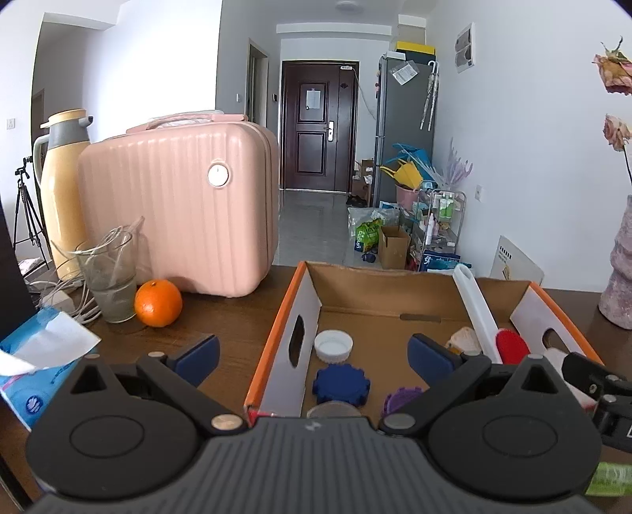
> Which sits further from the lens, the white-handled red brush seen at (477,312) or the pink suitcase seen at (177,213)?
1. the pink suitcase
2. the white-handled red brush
1.
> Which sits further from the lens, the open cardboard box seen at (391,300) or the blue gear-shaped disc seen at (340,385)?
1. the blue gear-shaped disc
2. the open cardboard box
2.
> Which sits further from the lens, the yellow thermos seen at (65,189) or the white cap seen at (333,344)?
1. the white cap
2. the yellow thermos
2.
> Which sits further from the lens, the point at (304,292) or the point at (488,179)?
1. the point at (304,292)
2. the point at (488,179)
2.
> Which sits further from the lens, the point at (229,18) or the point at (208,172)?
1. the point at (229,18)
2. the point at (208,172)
1.
